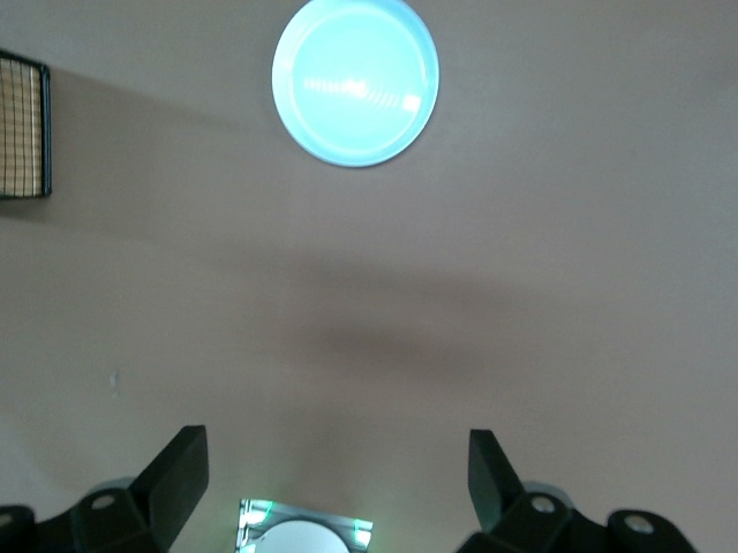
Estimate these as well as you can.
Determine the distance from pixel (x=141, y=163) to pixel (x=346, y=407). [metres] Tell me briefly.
Somewhere around 0.407m.
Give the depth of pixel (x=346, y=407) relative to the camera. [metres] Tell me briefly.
It's 0.602m away.
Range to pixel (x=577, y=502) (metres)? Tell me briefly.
The camera is 0.613m from pixel (x=577, y=502).
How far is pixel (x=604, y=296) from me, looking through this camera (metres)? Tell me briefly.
Close to 0.545m.
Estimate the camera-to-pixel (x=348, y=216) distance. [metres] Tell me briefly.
Maybe 0.543m.
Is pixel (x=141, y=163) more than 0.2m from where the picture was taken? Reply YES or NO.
YES
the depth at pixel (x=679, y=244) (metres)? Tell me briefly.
Its depth is about 0.525m.
